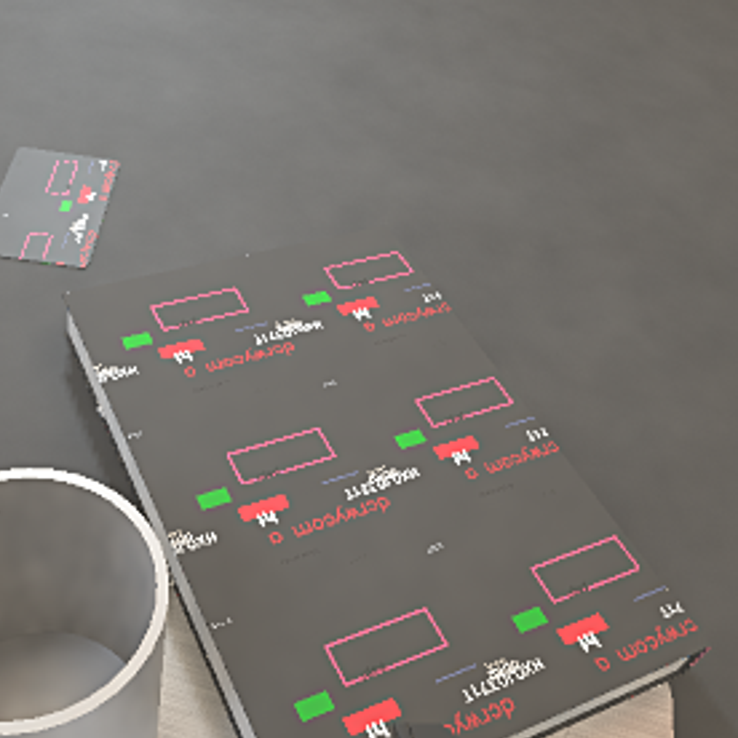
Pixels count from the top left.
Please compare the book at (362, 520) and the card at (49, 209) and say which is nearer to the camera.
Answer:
The book.
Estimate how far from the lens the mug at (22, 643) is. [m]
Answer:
0.317 m.
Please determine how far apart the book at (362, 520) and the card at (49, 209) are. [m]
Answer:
0.235 m.
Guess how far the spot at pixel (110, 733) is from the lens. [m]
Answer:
0.238 m.
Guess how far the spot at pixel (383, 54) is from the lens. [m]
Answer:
0.631 m.
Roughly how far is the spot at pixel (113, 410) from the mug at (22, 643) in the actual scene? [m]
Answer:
0.093 m.
